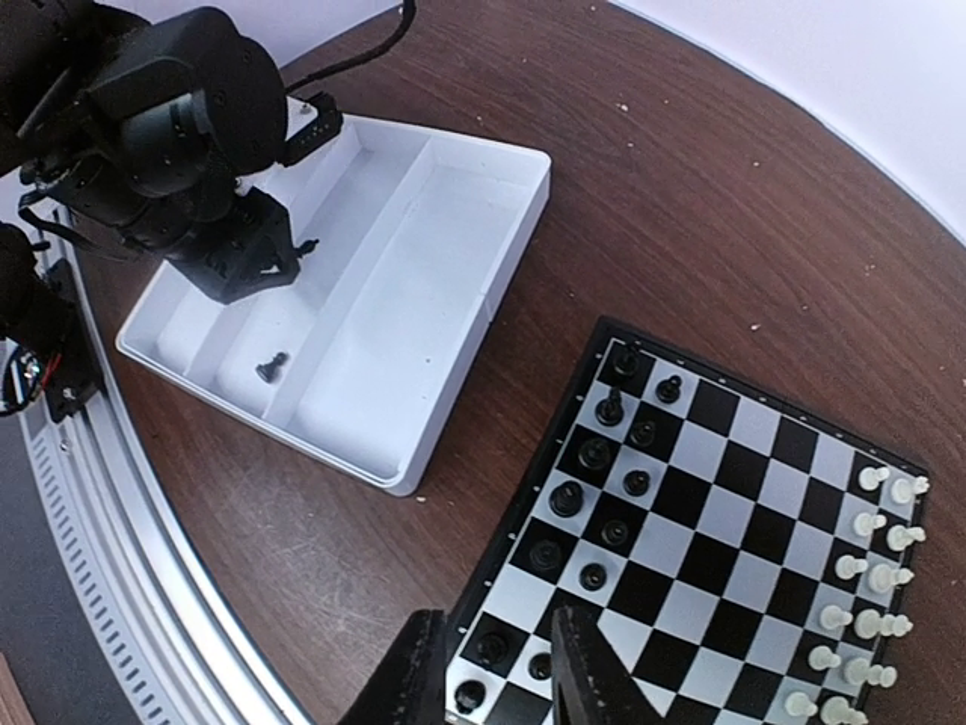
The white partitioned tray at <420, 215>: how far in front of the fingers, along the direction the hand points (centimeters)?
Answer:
35.2 cm ahead.
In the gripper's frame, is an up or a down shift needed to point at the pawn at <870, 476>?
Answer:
To aim directly at the pawn at <870, 476>, the end effector must shift, in its own frame, down.
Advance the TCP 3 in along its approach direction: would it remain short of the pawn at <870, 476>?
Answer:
yes
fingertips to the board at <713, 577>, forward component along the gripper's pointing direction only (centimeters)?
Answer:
The board at <713, 577>: 13.0 cm.
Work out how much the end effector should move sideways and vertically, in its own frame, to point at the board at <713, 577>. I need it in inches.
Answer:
The gripper should go 5.1 in to the right and 5.5 in down.
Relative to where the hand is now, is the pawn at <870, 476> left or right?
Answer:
Right, no doubt.
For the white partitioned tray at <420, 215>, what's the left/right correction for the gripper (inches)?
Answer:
About 2.3 in to the left, I think.
